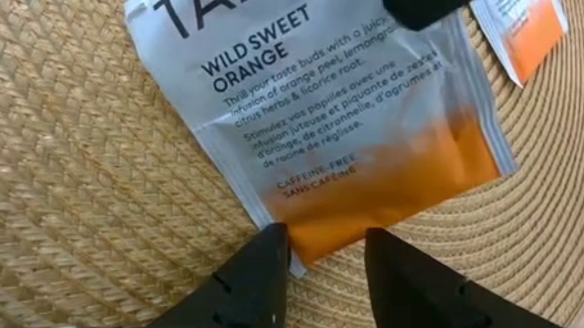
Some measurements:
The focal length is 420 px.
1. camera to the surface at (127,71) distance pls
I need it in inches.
4 inches from the camera.
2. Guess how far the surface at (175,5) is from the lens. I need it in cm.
The depth is 9 centimeters.
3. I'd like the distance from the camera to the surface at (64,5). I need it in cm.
Its depth is about 9 centimeters.
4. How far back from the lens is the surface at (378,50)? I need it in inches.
I'd say 3 inches.
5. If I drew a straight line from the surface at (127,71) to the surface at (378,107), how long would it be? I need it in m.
Straight line: 0.06 meters.
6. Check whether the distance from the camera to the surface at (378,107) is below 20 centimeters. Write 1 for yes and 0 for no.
1
